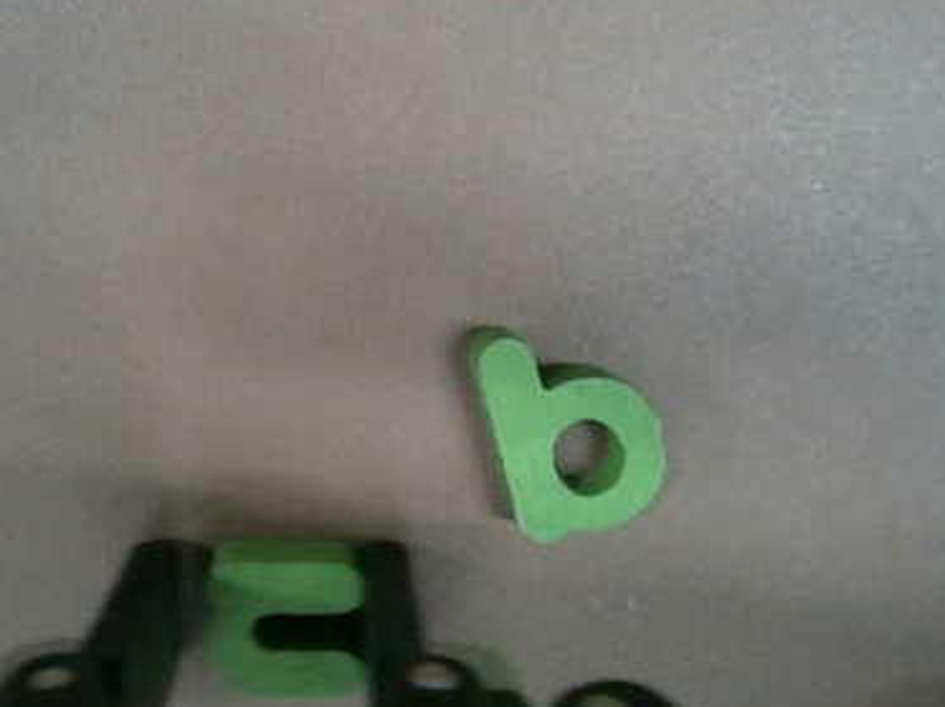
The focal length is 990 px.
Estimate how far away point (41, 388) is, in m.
0.15
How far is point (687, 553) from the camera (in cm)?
15.4
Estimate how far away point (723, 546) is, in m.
0.15
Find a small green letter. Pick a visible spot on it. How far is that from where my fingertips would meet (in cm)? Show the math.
Where the fingertips would meet: pixel (270, 638), depth ≈ 16.4 cm
Small green letter: pixel (530, 406), depth ≈ 14.2 cm
Forward = object depth - fingertip depth = 14.2 - 16.4 = -2.2 cm
Right of the fingertips ≈ 3.9 cm
Down from the fingertips ≈ -4.2 cm
Distance = sqrt(forward^2 + right^2 + down^2) = sqrt((-2.2)^2 + 3.9^2 + (-4.2)^2) = 6.1 cm
